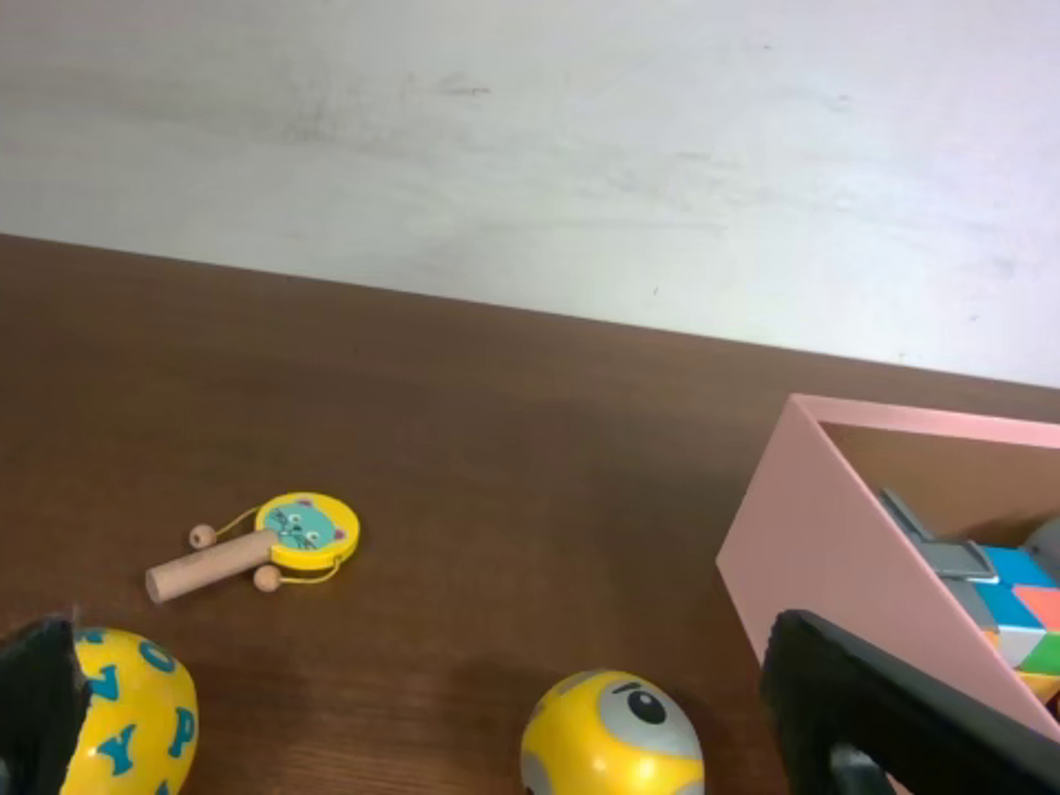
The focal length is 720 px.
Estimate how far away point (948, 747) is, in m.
0.06
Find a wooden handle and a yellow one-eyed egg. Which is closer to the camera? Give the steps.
Wooden handle: pixel (175, 577), depth: about 30.1 cm
Yellow one-eyed egg: pixel (612, 738), depth: about 21.5 cm
Depths: 21.5 < 30.1
Closer: yellow one-eyed egg
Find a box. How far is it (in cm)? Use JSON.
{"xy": [990, 473], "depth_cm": 33.2}
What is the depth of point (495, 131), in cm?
56.0
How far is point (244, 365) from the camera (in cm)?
49.0
